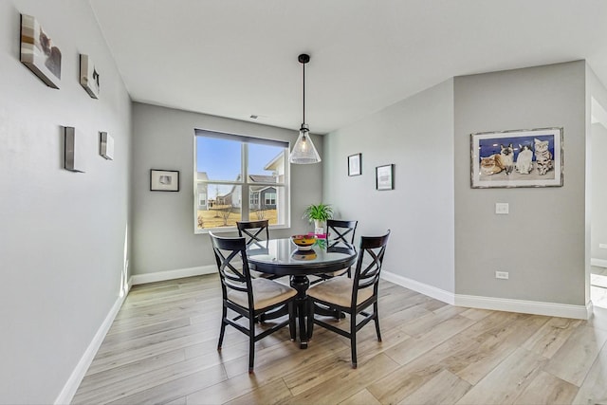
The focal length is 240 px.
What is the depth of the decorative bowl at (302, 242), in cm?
231.8
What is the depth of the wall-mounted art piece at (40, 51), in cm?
112.0
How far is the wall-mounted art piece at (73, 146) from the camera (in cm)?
146.0
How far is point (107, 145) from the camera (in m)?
2.065
